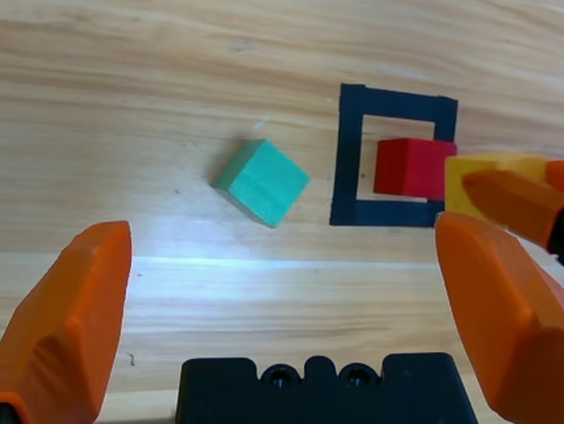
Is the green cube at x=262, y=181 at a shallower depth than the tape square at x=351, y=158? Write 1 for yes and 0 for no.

1

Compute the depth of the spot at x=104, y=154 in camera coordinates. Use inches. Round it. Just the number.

13

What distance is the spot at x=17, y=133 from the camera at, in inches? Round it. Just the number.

12

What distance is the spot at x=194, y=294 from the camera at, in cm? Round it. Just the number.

36

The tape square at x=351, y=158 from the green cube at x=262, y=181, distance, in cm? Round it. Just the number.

9

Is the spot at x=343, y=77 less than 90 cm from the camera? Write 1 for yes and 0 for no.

1

